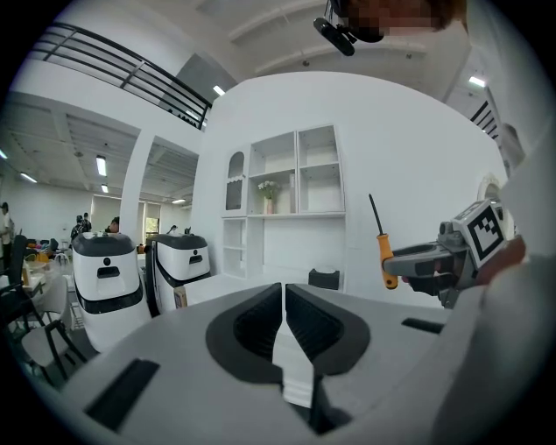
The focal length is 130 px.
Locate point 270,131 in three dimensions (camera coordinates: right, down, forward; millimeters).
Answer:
(-84, -943, 1210)

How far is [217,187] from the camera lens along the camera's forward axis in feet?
4.92

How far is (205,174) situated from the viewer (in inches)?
65.28

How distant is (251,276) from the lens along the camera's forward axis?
100.8cm

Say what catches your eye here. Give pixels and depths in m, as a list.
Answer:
- screwdriver (385, 257): 0.174 m

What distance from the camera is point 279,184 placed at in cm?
108.5

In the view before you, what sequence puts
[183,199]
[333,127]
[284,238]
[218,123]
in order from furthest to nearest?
1. [183,199]
2. [218,123]
3. [284,238]
4. [333,127]

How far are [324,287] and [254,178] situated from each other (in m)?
0.95

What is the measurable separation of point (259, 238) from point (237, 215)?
281 millimetres

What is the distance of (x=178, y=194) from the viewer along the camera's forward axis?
4333mm

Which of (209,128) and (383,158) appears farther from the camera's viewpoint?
(209,128)

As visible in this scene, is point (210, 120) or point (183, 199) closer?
point (210, 120)

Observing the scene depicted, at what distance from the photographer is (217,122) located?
1.69 metres

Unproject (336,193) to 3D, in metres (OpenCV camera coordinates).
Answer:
(0.444, -0.222, 0.937)

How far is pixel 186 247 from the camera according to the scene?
1.09m

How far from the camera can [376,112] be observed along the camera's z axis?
0.77 metres

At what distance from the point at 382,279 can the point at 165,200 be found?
22.811 ft

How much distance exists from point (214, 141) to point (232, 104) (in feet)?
2.25
